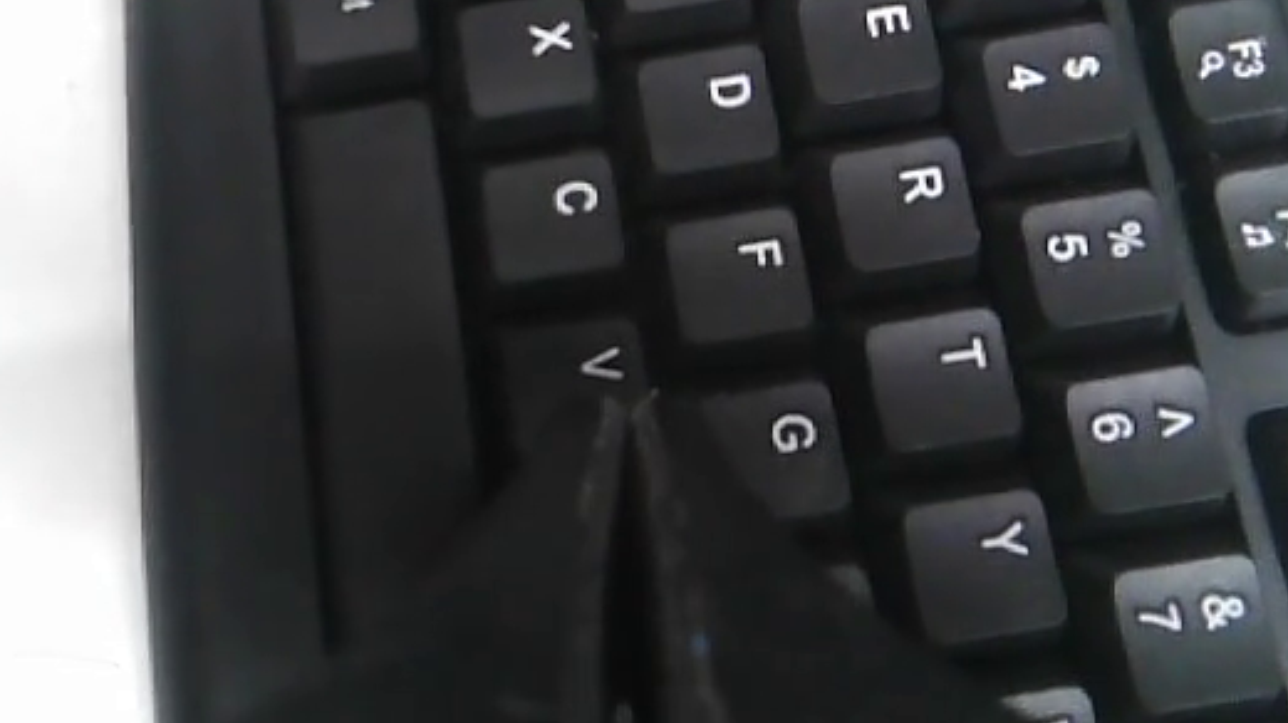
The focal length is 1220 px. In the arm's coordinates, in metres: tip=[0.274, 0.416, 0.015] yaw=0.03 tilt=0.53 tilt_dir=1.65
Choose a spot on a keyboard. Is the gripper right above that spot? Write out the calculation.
Keyboard: at (887, 33)
Where the gripper would land: (625, 541)
Offset right in the image ≈ 0.030 m
Offset up in the image ≈ 0.055 m
Image right, in the arm's axes = (cos(yaw), sin(yaw)) = (cos(0.03), sin(0.03)) = (1.000, 0.030)
Image up, in the arm's axes = (-sin(yaw), cos(yaw)) = (-0.030, 1.000)
Move = offset right × image right + offset up × image up = 0.030 × (1.000, 0.030) + 0.055 × (-0.030, 1.000) = (0.028, 0.056) m
Goal = tip + move = (0.274, 0.416) + (0.028, 0.056) = (0.302, 0.472) m
Distance to move = √(0.028² + 0.056²) = 0.063 m
Lined up (within 0.02 m)? 0.063 ≥ 0.02, so no
